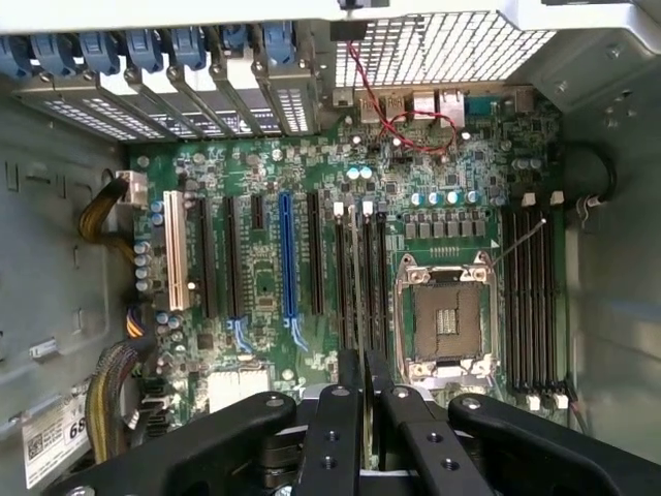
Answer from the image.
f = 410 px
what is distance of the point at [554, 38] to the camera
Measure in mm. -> About 207 millimetres.
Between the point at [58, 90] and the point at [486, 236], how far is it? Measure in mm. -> About 280 millimetres.
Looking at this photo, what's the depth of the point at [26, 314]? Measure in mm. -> About 207 millimetres.
